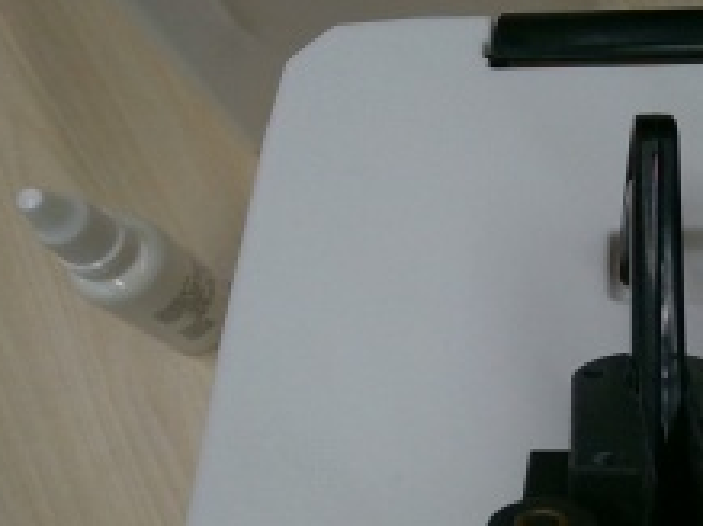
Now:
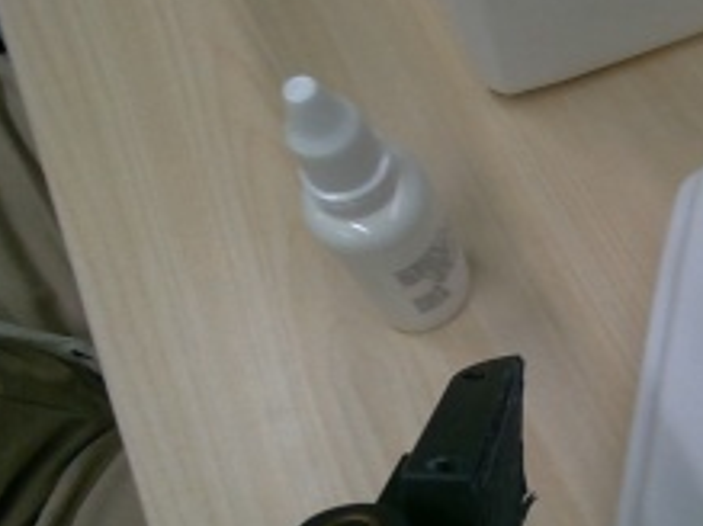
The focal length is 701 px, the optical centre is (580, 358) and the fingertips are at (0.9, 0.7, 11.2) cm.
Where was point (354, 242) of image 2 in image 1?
[113, 296]
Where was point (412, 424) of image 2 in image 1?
[197, 427]
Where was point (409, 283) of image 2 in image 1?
[170, 321]
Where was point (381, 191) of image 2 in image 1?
[124, 255]
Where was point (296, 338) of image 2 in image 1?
[98, 363]
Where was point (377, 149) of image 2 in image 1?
[112, 225]
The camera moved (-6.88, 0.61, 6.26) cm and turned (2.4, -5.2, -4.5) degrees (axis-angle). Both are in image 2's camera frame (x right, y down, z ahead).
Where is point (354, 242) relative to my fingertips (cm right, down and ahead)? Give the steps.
Match in image 1: (113, 296)
Lens distortion: small
Without the rotation = (113, 296) rotated by (-2.4, 5.2, 4.5) degrees = (206, 296)
Disparity in x = 206 - 354 = -148 px
Pixels from centre = 206 - 580 = -374 px
Depth = (focal length * move right - pixels from centre * move ahead) / disparity = (701 * (-6.88) - (-374) * 6.26) / (-148) = (-4822.88 - (-2341.24)) / (-148) = -2481.64 / (-148) = 16.8 cm
Right of the camera = (x - centre x) * depth / focal length = (354 - 580) * 16.8 / 701 = -5.4 cm
Down from the camera = (y - centre y) * depth / focal length = (242 - 358) * 16.8 / 701 = -2.8 cm
From the fingertips = (right, down, depth) - fingertips = (-5.4, -2.8, 16.8) - (0.9, 0.7, 11.2) = (-6.3, -3.5, 5.6) cm
Is that point where the fingertips would close? no
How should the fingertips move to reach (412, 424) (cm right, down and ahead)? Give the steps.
Match in image 1: (197, 427)
Lens distortion: small
Without the rotation = (197, 427) rotated by (-2.4, 5.2, 4.5) degrees = (269, 426)
Disparity in x = 269 - 412 = -143 px
Pixels from centre = 269 - 580 = -311 px
Depth = (focal length * move right - pixels from centre * move ahead) / disparity = (701 * (-6.88) - (-311) * 6.26) / (-143) = (-4822.88 - (-1946.86)) / (-143) = -2876.02 / (-143) = 20.1 cm
Right of the camera = (x - centre x) * depth / focal length = (412 - 580) * 20.1 / 701 = -4.8 cm
Down from the camera = (y - centre y) * depth / focal length = (424 - 358) * 20.1 / 701 = 1.9 cm
From the fingertips = (right, down, depth) - fingertips = (-4.8, 1.9, 20.1) - (0.9, 0.7, 11.2) = (-5.7, 1.2, 8.9) cm
Is that point where the fingertips would close? no
